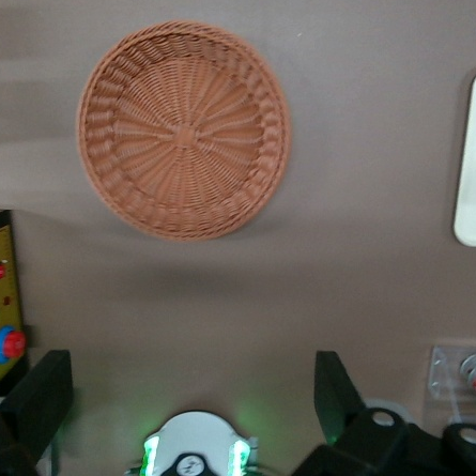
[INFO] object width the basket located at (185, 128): 28.7 cm.
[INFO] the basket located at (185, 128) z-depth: 60.2 cm.
